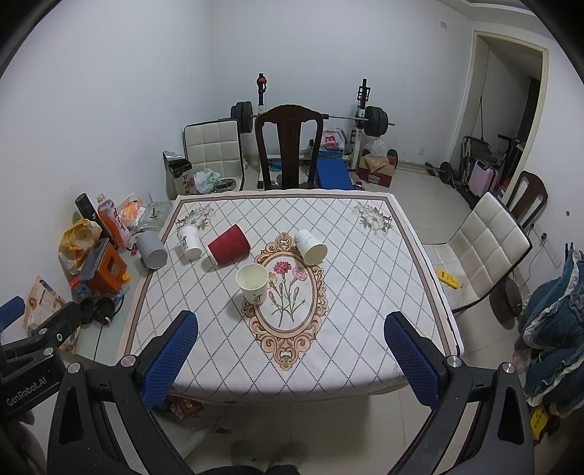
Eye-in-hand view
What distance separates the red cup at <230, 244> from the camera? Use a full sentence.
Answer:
The distance from the camera to the red cup at <230, 244> is 57.9 cm.
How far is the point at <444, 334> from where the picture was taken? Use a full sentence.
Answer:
The image puts the point at <444, 334> at a depth of 46.0 cm.
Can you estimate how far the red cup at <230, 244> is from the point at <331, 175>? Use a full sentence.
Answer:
Measured in 3D, the distance from the point at <331, 175> to the red cup at <230, 244> is 148.9 cm.
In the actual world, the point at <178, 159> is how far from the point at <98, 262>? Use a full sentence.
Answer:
A straight line from the point at <178, 159> to the point at <98, 262> would be 88.3 cm long.
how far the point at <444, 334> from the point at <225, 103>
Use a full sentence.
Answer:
The distance from the point at <444, 334> to the point at <225, 103> is 242.4 cm.
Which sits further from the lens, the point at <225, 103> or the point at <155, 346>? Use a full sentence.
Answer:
Of the point at <155, 346> and the point at <225, 103>, the one sitting further away is the point at <225, 103>.
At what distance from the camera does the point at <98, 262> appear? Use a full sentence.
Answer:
The distance from the camera to the point at <98, 262> is 45.2 cm.
